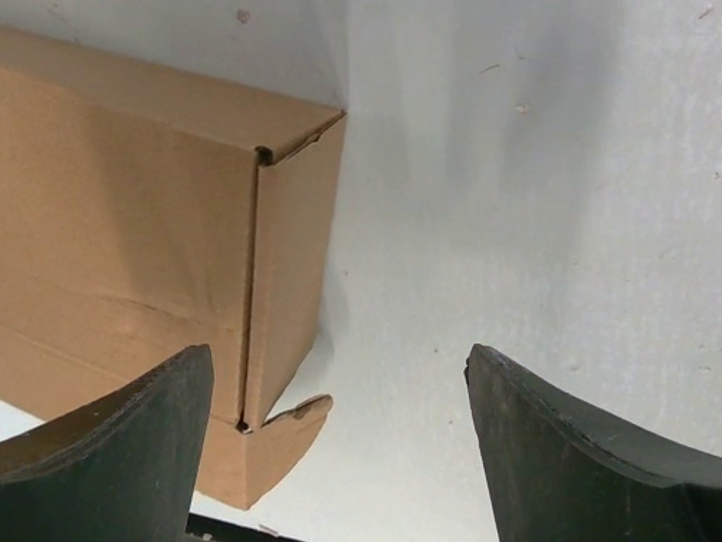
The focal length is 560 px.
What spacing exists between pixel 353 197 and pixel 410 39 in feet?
0.168

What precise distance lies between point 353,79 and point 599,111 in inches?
2.68

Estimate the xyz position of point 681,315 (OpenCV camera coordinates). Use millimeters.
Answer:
(95, 13, 170)

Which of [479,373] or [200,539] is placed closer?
[479,373]

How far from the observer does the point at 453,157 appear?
0.553ft

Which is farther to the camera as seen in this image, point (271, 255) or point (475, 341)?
point (475, 341)

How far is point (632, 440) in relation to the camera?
0.280ft

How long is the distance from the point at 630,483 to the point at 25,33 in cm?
22.1

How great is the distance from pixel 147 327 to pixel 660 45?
0.538 feet

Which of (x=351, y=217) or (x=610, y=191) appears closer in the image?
(x=610, y=191)

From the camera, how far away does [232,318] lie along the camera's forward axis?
16.3 centimetres

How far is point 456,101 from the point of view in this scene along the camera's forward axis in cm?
16.1

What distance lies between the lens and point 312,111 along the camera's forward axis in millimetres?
168

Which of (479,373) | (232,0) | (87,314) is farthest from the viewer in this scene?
(87,314)

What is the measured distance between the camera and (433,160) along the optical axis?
17.1 cm

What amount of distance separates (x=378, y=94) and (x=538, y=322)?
8.8 centimetres

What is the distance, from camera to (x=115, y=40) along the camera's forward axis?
18.6 centimetres

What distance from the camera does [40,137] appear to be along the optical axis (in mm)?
162

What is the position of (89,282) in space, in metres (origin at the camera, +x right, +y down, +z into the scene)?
(-0.089, 0.004, 0.181)

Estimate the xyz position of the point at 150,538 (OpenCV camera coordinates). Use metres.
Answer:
(-0.039, 0.049, 0.101)

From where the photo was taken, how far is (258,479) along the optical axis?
0.201 m

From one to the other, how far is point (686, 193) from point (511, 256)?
0.050 meters

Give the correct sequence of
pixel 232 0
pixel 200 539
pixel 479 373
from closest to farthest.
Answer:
1. pixel 479 373
2. pixel 232 0
3. pixel 200 539
